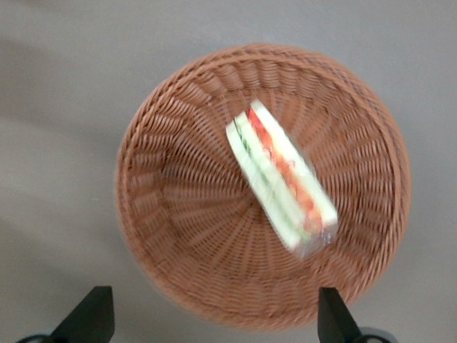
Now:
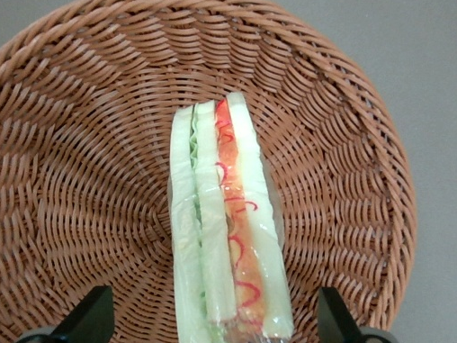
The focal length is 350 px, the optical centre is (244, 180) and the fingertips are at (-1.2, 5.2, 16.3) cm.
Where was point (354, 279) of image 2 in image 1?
[378, 178]
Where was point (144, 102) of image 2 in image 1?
[202, 128]
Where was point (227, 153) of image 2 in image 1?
[266, 140]
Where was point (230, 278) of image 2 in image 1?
[296, 204]
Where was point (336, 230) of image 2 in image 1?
[355, 152]
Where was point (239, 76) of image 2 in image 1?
[251, 87]
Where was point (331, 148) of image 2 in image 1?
[329, 104]
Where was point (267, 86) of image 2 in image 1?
[271, 85]
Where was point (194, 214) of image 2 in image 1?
[264, 180]
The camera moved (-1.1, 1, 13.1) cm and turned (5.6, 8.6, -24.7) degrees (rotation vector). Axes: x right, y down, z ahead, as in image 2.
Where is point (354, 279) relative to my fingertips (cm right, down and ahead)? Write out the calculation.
Same point in image 1: (378, 178)
Lens distortion: small
With the camera's turn undone = (378, 178) rotated by (-5.6, -8.6, 24.7) degrees = (305, 254)
Shift in x = 305 - 354 = -49 px
Pixels from centre = 305 - 244 = 61 px
Depth = (focal length * move right - pixels from centre * move ahead) / shift = (350 * (-1.1) - 61 * 13.1) / (-49) = (-385 - 799.1) / (-49) = -1184.1 / (-49) = 24.2 cm
Right of the camera = (x - centre x) * depth / focal length = (354 - 244) * 24.2 / 350 = 7.6 cm
Down from the camera = (y - centre y) * depth / focal length = (279 - 180) * 24.2 / 350 = 6.8 cm
Offset = (right, down, depth) - fingertips = (7.6, 6.8, 24.2) - (-1.2, 5.2, 16.3) = (8.8, 1.6, 7.9) cm
Between the fingers? no
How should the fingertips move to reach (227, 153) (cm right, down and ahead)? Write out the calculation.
Same point in image 1: (266, 140)
Lens distortion: small
With the camera's turn undone = (266, 140) rotated by (-5.6, -8.6, 24.7) degrees = (222, 175)
Shift in y = 175 - 153 = 22 px
Pixels from centre = 175 - 180 = -5 px
Depth = (focal length * move down - pixels from centre * move ahead) / shift = (350 * 1 - (-5) * 13.1) / 22 = (350 - (-65.5)) / 22 = 415.5 / 22 = 18.9 cm
Right of the camera = (x - centre x) * depth / focal length = (227 - 244) * 18.9 / 350 = -0.9 cm
Down from the camera = (y - centre y) * depth / focal length = (153 - 180) * 18.9 / 350 = -1.5 cm
Offset = (right, down, depth) - fingertips = (-0.9, -1.5, 18.9) - (-1.2, 5.2, 16.3) = (0.3, -6.7, 2.6) cm
Between the fingers? no
